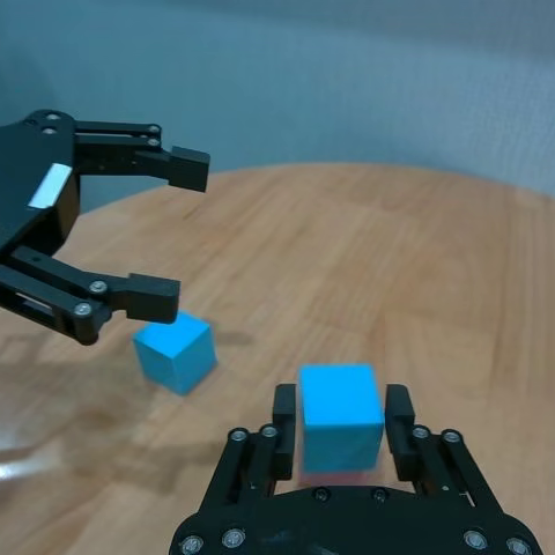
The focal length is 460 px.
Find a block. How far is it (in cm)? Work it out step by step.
Position in the image: (176, 352)
Edge pixels: (142, 368), (213, 341)
Size in the image = √((213 - 142)² + (368 - 341)²) = 76 px
Physical size ≈ 4.2 cm
Depth = focal length · physical size / size in the image = 460 · 4.2 / 76 = 25.4 cm
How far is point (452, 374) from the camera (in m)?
0.264
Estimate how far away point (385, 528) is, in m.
0.103
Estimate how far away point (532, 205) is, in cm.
43.4
